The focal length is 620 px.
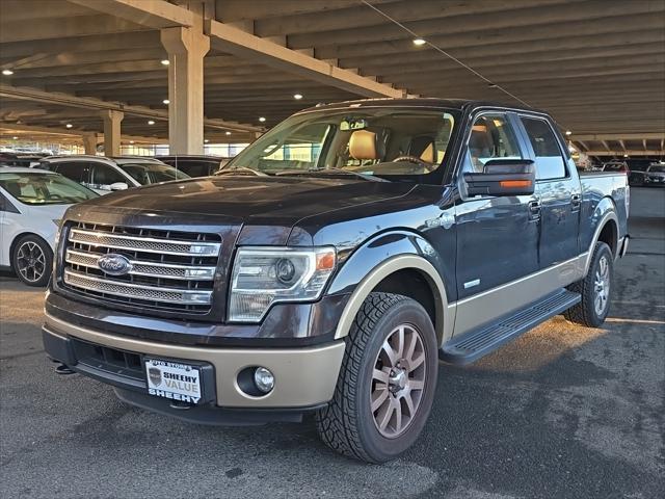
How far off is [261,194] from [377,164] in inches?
45.5

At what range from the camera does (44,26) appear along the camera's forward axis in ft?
49.5

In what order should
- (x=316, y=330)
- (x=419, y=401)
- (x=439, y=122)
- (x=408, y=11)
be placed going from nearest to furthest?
(x=316, y=330)
(x=419, y=401)
(x=439, y=122)
(x=408, y=11)

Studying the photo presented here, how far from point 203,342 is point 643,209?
22030 millimetres

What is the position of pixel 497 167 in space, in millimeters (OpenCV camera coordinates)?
(943, -467, 3578)

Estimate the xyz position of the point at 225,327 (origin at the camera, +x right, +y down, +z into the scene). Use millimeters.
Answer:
(-463, 341, 2717)

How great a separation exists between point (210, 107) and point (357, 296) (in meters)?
31.1

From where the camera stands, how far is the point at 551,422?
371 cm

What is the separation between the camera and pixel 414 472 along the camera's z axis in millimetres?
3119

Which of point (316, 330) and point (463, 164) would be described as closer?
point (316, 330)

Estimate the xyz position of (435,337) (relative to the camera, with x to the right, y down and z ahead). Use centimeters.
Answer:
(57, 49, 346)

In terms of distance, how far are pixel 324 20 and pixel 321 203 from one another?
12533 millimetres

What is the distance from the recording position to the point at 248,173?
13.7ft

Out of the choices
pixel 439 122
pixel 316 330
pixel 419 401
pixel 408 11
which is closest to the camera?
pixel 316 330

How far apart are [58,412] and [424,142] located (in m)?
2.85

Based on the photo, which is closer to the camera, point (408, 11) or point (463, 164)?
point (463, 164)

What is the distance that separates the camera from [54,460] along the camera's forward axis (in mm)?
3211

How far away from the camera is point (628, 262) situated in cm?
984

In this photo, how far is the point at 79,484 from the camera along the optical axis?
296cm

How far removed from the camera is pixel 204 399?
108 inches

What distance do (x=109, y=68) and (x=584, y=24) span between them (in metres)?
14.4

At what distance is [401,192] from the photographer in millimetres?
3432
